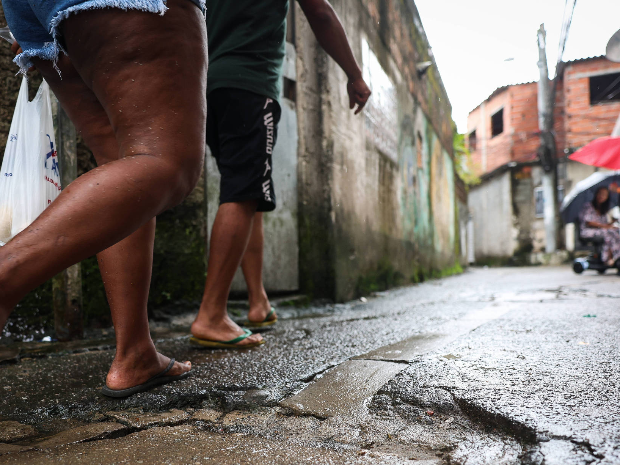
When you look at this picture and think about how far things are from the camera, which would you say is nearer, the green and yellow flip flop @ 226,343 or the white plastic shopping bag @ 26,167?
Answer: The white plastic shopping bag.
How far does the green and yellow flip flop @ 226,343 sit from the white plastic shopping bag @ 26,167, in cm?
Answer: Approx. 69.7 centimetres.
